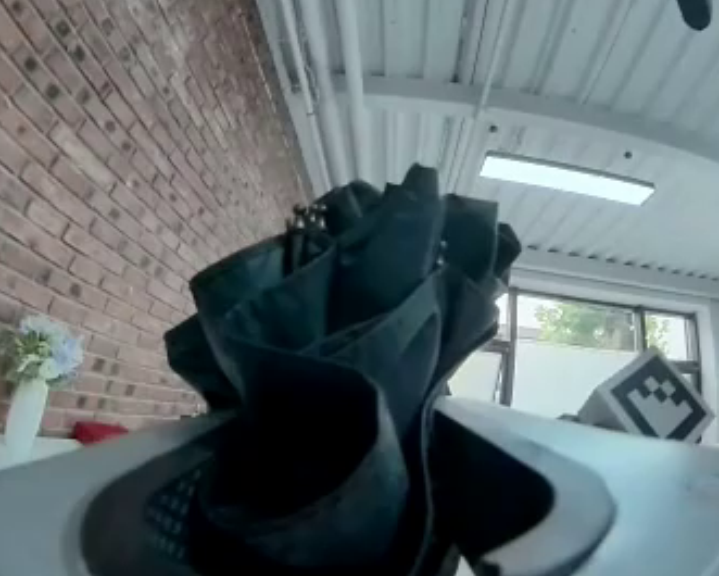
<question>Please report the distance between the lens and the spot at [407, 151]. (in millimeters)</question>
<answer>2476</answer>
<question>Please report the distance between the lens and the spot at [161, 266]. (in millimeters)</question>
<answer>1052</answer>
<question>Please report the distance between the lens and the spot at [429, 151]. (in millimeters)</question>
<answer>2438</answer>
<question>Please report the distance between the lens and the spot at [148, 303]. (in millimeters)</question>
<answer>1020</answer>
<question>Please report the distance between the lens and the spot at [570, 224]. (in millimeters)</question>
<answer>2869</answer>
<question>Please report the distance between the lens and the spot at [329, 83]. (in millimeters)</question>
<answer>1544</answer>
